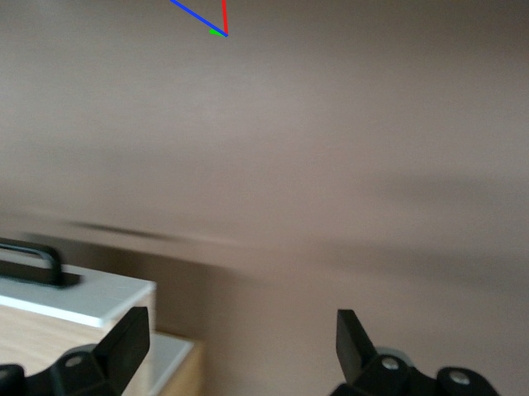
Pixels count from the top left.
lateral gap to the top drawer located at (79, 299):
6 inches to the left
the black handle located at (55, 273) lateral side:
left
